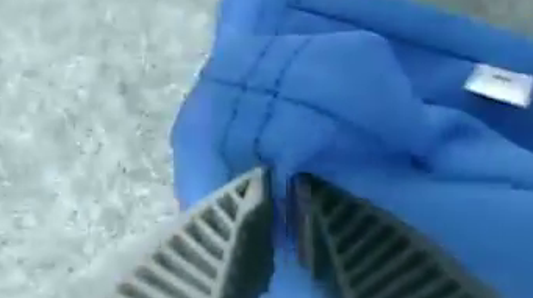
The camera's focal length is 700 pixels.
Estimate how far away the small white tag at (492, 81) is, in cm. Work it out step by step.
Physical size ≈ 1.5 cm
Opposite edges: (468, 75), (532, 93)
Size in pixels = √((532 − 468)² + (93 − 75)²) = 66 px
Depth = focal length × physical size ÷ size in pixels = 700 × 1.5 ÷ 66 = 15.9 cm
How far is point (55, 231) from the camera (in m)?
0.190
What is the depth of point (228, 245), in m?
0.109
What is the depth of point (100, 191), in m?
0.189
